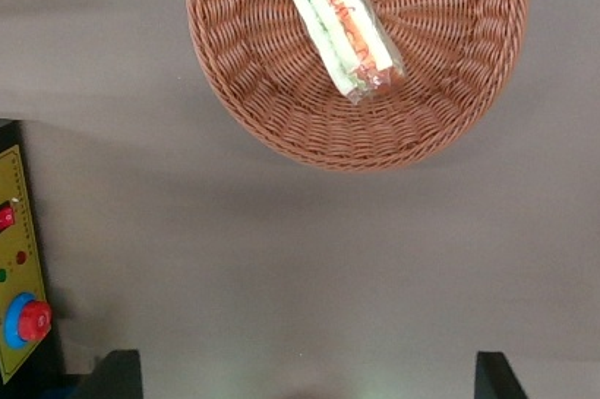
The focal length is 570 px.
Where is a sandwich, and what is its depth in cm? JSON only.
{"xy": [344, 19], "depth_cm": 45.1}
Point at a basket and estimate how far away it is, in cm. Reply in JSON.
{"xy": [469, 69], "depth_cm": 52.9}
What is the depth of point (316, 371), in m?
0.702
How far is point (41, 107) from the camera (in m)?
0.581
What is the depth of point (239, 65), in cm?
53.3
